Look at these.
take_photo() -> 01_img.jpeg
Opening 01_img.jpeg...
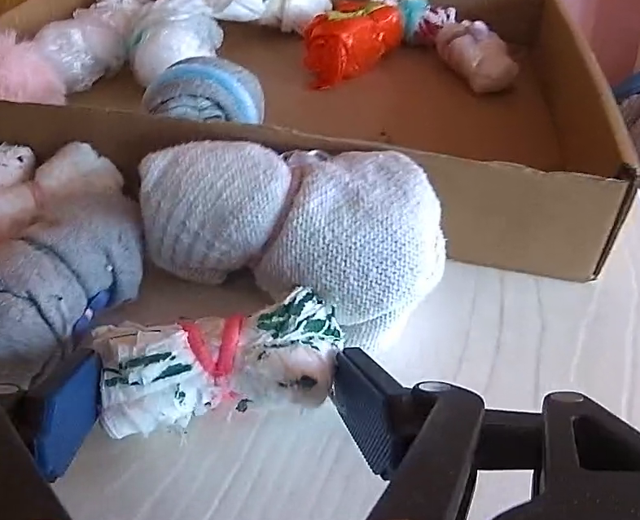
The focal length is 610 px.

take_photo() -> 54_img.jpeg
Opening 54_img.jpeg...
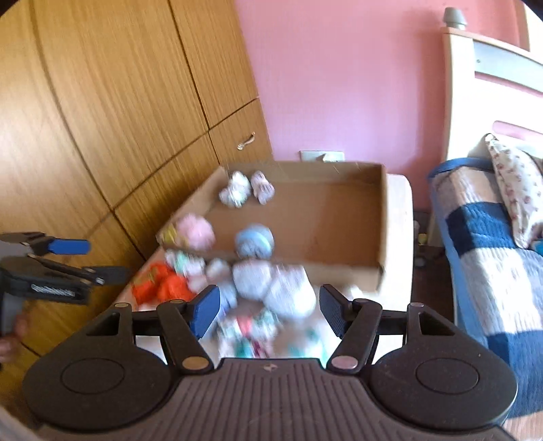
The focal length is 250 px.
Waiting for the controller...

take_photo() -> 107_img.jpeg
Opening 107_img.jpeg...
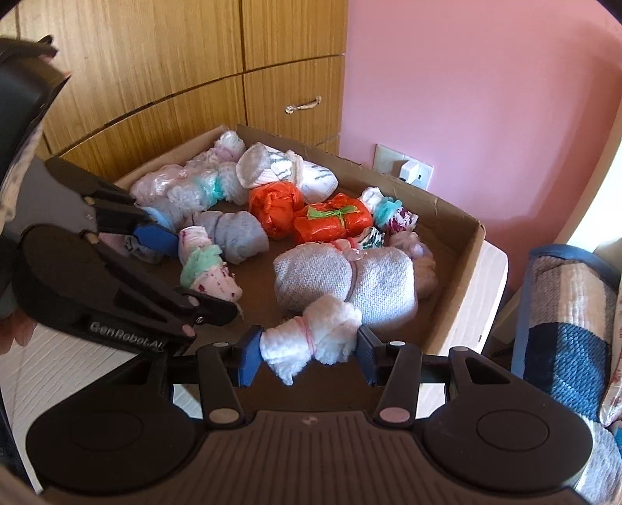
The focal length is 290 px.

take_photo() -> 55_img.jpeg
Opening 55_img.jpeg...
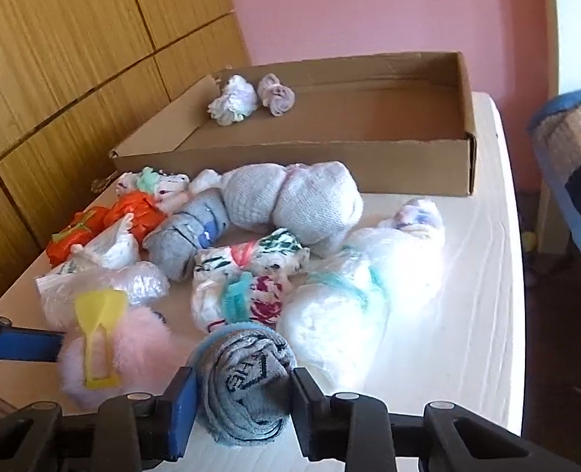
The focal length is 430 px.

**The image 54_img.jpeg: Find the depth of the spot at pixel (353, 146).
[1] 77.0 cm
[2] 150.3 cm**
1

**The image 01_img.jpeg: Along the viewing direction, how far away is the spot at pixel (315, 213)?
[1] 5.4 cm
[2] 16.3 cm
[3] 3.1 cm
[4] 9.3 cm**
2

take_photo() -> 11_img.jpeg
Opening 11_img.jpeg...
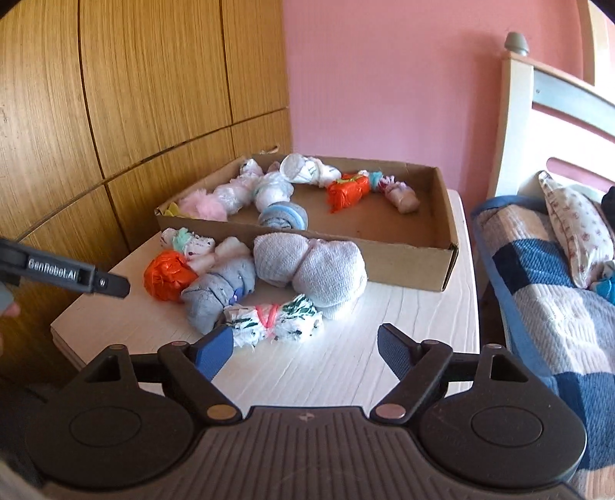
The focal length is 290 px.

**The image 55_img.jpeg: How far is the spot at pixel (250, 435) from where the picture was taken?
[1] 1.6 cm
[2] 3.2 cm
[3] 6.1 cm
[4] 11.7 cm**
4

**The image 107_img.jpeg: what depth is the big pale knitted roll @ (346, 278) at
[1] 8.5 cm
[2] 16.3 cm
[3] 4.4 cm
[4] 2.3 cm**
2

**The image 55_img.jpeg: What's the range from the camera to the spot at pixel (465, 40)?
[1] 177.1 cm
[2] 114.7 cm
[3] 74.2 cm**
3

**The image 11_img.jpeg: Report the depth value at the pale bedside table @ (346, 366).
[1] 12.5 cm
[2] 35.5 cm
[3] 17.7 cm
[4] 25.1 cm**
3

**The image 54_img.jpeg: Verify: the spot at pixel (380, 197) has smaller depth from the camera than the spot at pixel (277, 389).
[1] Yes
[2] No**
2

